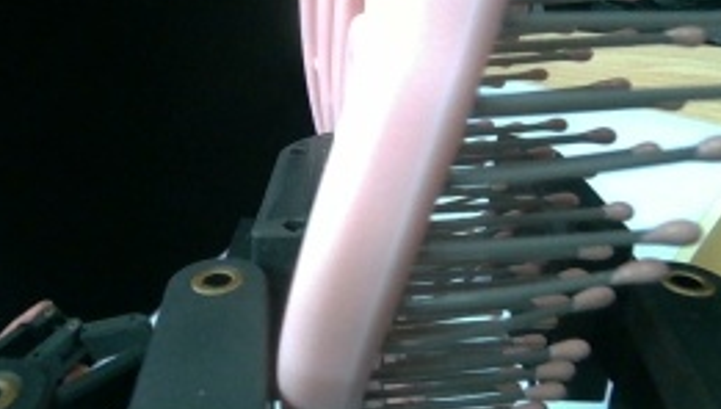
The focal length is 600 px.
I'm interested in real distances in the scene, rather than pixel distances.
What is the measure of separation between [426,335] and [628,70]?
1.505 ft

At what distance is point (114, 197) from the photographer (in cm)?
108.7

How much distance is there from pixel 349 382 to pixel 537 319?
25mm

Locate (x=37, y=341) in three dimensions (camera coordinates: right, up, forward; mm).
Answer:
(-185, -78, 348)

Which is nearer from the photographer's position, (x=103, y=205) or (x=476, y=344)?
(x=476, y=344)

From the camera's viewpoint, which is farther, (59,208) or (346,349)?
(59,208)

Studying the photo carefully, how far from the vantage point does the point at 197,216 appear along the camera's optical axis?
1.184m

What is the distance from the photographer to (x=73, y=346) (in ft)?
1.086

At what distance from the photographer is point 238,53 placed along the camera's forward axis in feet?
3.570

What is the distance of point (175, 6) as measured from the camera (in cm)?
100.0

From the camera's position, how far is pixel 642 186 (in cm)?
36.2

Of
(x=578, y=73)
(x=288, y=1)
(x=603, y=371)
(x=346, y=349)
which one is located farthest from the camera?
(x=288, y=1)

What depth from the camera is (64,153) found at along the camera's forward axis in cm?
101.5

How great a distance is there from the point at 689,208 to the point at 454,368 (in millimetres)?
310

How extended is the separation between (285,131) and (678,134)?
2.979ft

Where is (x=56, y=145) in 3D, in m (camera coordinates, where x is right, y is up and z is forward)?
(-0.514, 0.101, 1.003)

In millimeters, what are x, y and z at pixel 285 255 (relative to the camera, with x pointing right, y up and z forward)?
(-10, -7, 81)

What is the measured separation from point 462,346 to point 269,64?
1106 mm

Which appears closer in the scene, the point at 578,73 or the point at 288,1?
the point at 578,73

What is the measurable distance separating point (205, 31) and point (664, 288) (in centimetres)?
106.5

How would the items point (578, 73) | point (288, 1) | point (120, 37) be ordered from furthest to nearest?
point (288, 1) → point (120, 37) → point (578, 73)

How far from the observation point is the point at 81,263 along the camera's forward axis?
1111 mm

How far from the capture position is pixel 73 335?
1.116 ft
